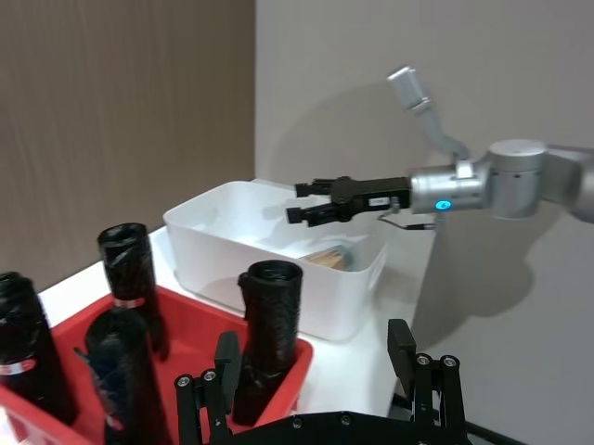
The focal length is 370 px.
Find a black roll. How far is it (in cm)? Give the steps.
Position in the image: (124, 245)
Endpoints: (114, 297), (155, 289)
Size in pixels = √((155 − 114)² + (297 − 289)²) = 42 px
Physical size ≈ 4.0 cm
Depth = focal length × physical size / size in pixels = 370 × 4.0 / 42 = 35.2 cm
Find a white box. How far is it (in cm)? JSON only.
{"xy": [234, 226], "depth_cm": 66.0}
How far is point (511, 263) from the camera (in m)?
0.830
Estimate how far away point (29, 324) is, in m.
0.279
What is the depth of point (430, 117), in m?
0.389
